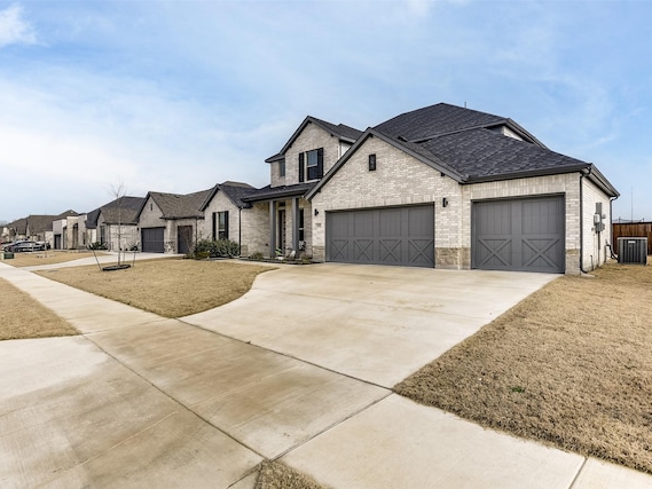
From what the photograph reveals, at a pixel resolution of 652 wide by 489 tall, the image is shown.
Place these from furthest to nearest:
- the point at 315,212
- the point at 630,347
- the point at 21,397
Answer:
the point at 315,212, the point at 630,347, the point at 21,397

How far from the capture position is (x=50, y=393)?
3.88m

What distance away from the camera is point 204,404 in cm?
353

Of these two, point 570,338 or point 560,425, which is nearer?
point 560,425

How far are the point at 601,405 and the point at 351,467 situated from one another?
2495 mm

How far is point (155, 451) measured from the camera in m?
2.75

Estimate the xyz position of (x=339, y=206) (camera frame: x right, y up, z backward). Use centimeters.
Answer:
(64, 183, -1638)

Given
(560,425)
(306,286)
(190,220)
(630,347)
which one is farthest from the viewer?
(190,220)

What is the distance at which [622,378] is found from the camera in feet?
12.4

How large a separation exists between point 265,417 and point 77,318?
6.34 meters

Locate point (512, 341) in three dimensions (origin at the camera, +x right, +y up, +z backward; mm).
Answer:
(2742, -1429, -5103)

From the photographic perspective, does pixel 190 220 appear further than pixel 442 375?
Yes

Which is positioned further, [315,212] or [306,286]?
[315,212]

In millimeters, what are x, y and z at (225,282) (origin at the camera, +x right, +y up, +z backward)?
(-3399, -1258, -11384)

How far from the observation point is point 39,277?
1516 centimetres

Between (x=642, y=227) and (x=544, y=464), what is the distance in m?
27.2

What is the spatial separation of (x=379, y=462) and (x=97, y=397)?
318 cm

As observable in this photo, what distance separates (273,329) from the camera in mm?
6396

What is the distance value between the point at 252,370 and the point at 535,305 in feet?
19.8

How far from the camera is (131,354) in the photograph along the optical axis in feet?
16.8

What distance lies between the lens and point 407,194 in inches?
559

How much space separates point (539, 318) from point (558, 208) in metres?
7.06

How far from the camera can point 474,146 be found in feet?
50.7
